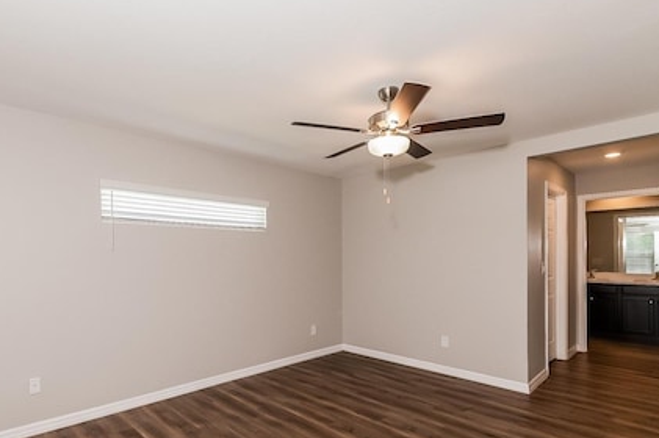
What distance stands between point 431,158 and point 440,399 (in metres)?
2.58

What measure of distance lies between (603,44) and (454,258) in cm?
263

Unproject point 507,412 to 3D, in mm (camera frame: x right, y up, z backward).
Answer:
(1488, -1660, -3516)

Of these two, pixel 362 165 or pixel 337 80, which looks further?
pixel 362 165

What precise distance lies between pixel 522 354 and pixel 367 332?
1859 millimetres

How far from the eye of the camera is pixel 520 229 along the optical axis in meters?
4.18

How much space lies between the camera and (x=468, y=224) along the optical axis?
178 inches

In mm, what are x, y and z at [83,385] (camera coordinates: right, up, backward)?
(-2036, -1378, -2969)

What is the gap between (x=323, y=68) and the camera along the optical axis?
244cm

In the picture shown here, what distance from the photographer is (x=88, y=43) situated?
2.01 m

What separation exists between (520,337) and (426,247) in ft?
4.32

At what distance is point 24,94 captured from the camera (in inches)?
101

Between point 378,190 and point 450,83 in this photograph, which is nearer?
point 450,83

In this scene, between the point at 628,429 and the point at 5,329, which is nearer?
the point at 5,329

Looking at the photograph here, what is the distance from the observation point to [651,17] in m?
2.14

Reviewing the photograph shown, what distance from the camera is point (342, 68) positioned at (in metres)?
2.45

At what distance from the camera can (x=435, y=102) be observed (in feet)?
10.1

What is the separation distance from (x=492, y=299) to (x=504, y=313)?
0.58 ft

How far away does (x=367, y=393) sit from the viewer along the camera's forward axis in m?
3.85

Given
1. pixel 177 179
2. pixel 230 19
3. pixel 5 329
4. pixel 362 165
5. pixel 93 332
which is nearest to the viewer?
pixel 230 19

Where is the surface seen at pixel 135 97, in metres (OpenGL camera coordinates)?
(-1.40, 0.87, -2.71)

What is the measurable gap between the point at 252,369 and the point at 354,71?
3.34 meters

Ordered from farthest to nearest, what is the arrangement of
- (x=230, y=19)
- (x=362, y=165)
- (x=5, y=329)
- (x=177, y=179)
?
(x=362, y=165) → (x=177, y=179) → (x=5, y=329) → (x=230, y=19)
